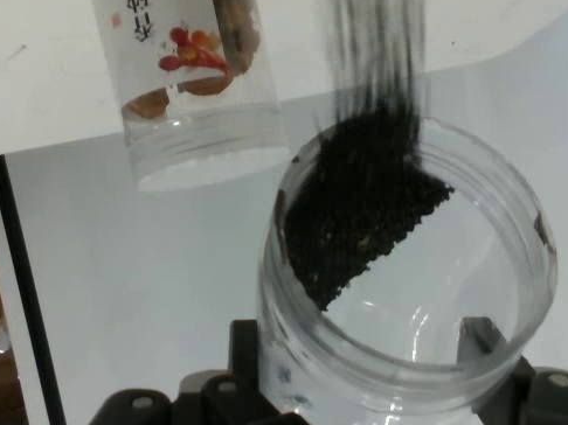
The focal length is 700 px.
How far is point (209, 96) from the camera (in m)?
0.257
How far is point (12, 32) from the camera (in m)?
0.404
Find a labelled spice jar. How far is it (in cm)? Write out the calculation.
Location: (187, 58)
Edge pixels: (115, 93), (268, 59)
Apparent span = √((268 − 115)² + (93 − 59)²) = 157 px
Actual span ≈ 6.1 cm
Depth = focal length × actual span ÷ apparent span = 700 × 6.1 ÷ 157 = 27.2 cm
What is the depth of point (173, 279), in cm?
100.4
